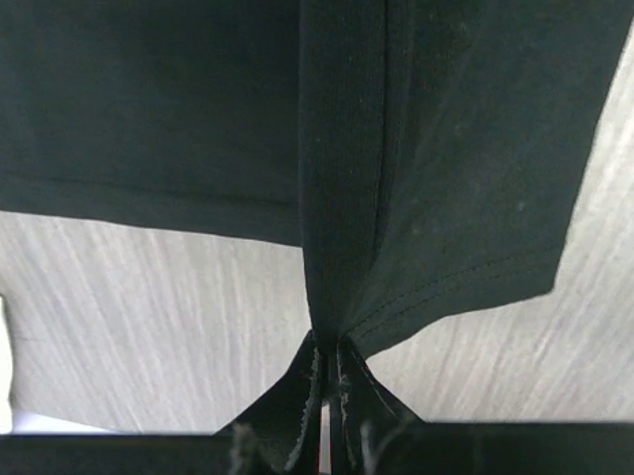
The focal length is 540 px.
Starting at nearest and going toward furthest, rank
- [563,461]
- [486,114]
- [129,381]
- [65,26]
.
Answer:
[563,461]
[486,114]
[65,26]
[129,381]

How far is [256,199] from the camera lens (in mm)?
217

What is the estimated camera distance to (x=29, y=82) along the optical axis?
8.34 inches

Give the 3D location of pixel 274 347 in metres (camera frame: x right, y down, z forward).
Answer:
(-0.023, 0.060, 0.294)

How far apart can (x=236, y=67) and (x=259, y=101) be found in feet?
0.044

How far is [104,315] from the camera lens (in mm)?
311

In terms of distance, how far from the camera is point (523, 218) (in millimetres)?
195

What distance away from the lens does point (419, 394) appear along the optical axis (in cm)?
29.3

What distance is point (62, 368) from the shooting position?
368mm

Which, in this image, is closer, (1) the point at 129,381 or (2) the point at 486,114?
(2) the point at 486,114

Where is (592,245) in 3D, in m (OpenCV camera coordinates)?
(0.106, 0.003, 0.201)

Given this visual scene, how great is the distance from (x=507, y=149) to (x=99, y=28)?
14.3cm

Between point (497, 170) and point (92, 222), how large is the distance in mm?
185

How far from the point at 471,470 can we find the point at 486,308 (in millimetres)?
210

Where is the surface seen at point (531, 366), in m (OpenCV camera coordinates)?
(0.106, 0.063, 0.255)

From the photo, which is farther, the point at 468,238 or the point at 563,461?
the point at 468,238

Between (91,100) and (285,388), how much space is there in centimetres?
15.6

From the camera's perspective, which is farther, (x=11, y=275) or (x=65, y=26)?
(x=11, y=275)

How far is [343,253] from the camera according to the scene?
168mm

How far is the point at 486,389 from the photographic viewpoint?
275 millimetres

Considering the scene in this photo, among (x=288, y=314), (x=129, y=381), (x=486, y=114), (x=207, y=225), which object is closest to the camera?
(x=486, y=114)

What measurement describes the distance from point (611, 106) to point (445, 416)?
0.201 meters

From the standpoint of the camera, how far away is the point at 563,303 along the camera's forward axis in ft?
0.732
